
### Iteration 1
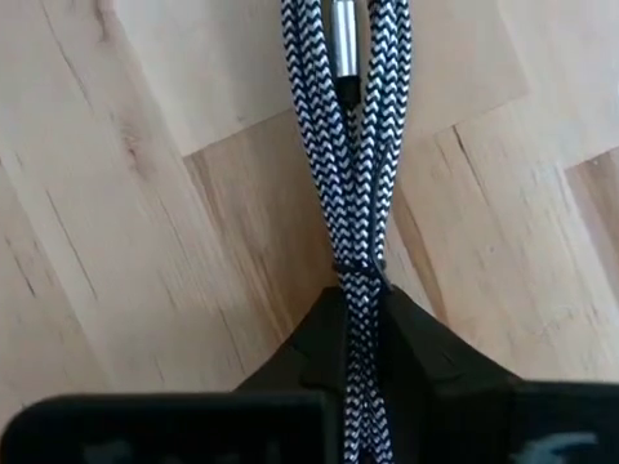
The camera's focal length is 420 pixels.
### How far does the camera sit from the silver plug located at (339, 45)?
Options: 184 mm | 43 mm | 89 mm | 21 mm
89 mm


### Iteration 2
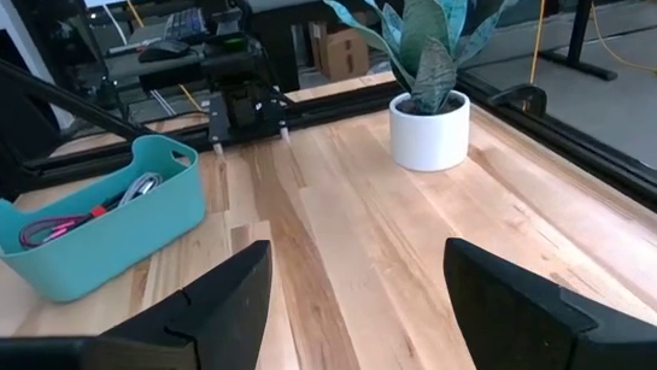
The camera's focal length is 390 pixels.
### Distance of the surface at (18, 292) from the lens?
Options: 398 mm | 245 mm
398 mm

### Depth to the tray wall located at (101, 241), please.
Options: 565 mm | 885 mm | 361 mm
361 mm

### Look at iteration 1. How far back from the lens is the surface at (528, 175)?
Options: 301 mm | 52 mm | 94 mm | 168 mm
94 mm

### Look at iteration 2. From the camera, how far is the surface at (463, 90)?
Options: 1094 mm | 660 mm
660 mm

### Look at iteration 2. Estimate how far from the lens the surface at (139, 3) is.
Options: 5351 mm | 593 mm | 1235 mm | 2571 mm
2571 mm

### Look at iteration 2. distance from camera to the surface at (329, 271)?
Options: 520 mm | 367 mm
367 mm

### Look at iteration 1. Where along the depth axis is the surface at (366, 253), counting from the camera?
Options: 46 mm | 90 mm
90 mm

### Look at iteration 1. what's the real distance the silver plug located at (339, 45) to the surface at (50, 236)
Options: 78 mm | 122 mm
78 mm

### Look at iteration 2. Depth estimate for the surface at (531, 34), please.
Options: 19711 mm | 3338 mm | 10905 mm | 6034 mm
3338 mm

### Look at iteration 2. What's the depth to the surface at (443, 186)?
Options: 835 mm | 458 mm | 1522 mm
458 mm

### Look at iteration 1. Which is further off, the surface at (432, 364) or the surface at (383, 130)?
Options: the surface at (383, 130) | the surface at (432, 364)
the surface at (383, 130)

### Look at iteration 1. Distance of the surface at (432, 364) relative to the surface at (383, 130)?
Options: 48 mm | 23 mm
48 mm

